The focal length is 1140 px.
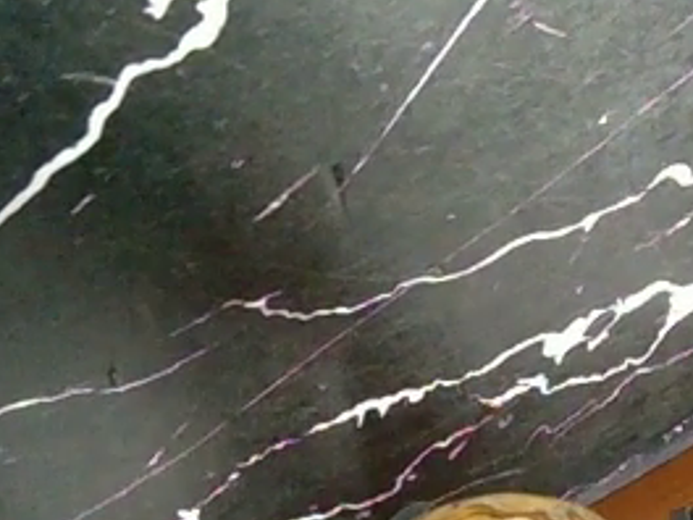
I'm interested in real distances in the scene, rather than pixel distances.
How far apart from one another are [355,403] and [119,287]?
50 mm

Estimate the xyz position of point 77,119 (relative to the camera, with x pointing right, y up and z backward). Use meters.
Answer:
(-0.025, 0.013, -0.124)

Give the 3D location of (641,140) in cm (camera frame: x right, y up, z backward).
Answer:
(4.4, 1.8, -16.7)

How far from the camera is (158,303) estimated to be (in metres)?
0.146

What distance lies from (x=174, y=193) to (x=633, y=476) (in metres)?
0.155

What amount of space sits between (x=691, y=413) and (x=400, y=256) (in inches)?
4.48

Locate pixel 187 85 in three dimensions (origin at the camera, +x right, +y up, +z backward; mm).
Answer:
(-15, 18, -127)

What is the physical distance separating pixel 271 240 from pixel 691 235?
8.1 centimetres

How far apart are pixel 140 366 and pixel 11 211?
0.031 m

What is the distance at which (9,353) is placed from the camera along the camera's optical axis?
5.58 inches

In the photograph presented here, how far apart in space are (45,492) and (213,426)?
23 mm

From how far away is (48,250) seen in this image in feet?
0.439

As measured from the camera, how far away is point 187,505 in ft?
0.586

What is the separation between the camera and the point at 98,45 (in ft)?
0.393

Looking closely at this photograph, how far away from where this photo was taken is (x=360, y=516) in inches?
8.10

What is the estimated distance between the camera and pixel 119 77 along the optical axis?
4.84 inches

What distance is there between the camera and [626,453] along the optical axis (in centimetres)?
24.2

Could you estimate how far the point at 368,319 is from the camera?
16.7cm
